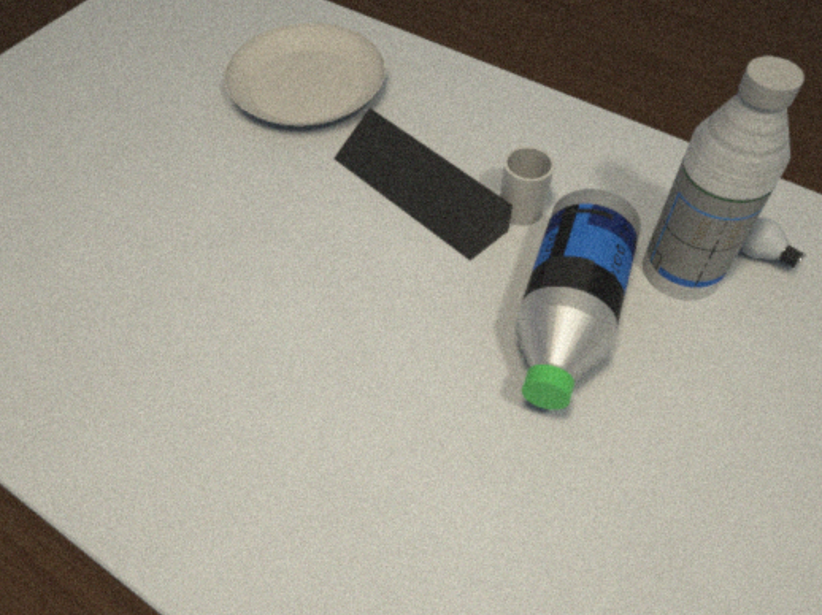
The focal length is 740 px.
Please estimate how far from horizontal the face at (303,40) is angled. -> 32°
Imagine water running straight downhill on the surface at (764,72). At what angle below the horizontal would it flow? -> 0°
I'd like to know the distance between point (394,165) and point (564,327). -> 22.0 centimeters
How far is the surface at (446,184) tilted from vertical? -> 57°
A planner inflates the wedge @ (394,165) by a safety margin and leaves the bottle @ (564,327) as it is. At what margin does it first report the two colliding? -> 2.9 centimeters
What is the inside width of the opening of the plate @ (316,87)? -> 14.1 centimeters
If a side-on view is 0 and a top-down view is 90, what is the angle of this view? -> 54°
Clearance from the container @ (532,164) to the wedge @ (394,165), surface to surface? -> 0.6 centimeters
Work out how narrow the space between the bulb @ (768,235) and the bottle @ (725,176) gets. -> 1.6 centimeters
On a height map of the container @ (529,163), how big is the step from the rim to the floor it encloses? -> 4.6 centimeters
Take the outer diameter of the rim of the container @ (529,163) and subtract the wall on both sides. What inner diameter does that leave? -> 3.2 centimeters
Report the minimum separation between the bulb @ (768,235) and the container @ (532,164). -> 14.3 centimeters
